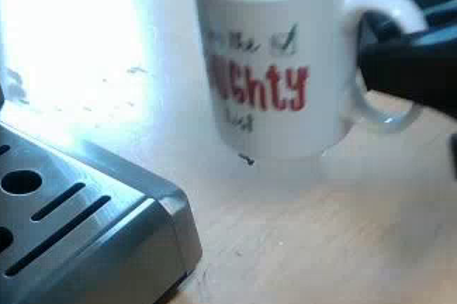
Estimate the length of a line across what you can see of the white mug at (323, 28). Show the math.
Physical size: about 10.5 cm
Opposite edges: (204, 51), (419, 10)
Size in pixels = sqrt((419 - 204)^2 + (51 - 10)^2) = 219 px
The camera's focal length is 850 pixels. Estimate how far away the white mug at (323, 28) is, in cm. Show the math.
Distance from the camera = focal length * physical size / size in pixels = 850 * 10.5 / 219 = 40.8 cm
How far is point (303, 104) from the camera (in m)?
0.42
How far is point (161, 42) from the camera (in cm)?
62.3
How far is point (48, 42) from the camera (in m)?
0.61
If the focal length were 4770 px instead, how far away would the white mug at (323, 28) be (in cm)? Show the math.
Distance from the camera = focal length * physical size / size in pixels = 4770 * 10.5 / 219 = 228.7 cm
